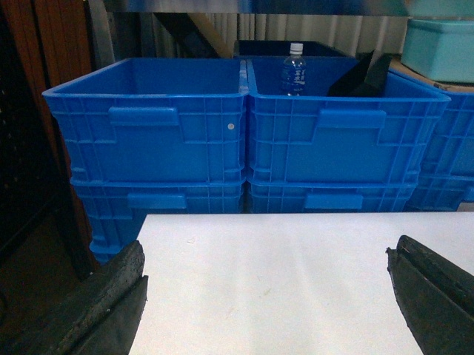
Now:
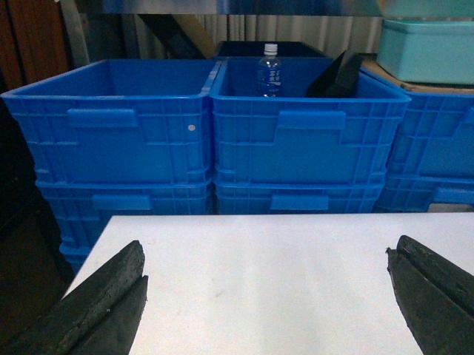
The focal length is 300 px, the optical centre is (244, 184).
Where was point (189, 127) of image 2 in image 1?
[229, 126]
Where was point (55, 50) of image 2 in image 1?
[79, 49]
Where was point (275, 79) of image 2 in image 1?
[300, 78]
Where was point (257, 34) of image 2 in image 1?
[267, 33]
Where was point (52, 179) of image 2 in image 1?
[88, 177]
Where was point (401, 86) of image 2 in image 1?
[435, 85]
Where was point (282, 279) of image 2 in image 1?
[327, 278]
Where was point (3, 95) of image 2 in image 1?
[44, 94]
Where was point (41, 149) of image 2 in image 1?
[79, 148]
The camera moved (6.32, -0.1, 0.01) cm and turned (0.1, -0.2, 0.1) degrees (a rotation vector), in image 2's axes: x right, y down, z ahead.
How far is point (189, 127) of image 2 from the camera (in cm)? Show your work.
Same point in image 1: (229, 126)
Lens distortion: small
Corrected for the turn = (229, 126) rotated by (-0.1, 0.2, -0.1) degrees = (230, 127)
Parallax in x = 230 − 189 = 41 px
Pixels from centre = 230 − 244 = -14 px
Depth = (focal length × move right − pixels from centre × move ahead) ÷ parallax = (300 × 6.32 − (-14) × 0.01) ÷ 41 = (1896 − (-0.14)) ÷ 41 = 1896.14 ÷ 41 = 46.2 cm
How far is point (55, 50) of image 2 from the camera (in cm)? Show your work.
Same point in image 1: (79, 49)
Lens distortion: small
Corrected for the turn = (79, 49) rotated by (-0.1, 0.2, -0.1) degrees = (80, 50)
Parallax in x = 80 − 55 = 25 px
Pixels from centre = 80 − 244 = -164 px
Depth = (focal length × move right − pixels from centre × move ahead) ÷ parallax = (300 × 6.32 − (-164) × 0.01) ÷ 25 = (1896 − (-1.64)) ÷ 25 = 1897.64 ÷ 25 = 75.9 cm
